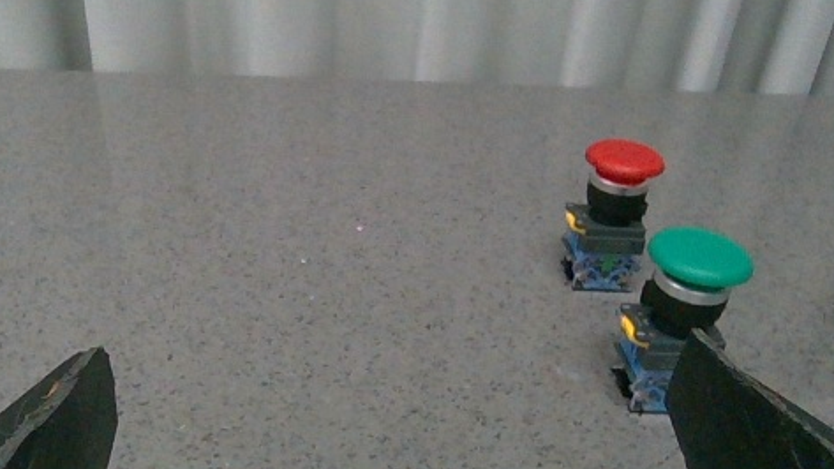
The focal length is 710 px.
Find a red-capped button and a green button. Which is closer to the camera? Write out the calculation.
Red-capped button: pixel (628, 163), depth ~ 34.7 cm
Green button: pixel (699, 258), depth ~ 27.1 cm
Compare the depths: 27.1 < 34.7
Answer: green button
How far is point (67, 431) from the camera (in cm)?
8.3
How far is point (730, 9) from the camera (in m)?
0.635
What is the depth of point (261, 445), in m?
0.282
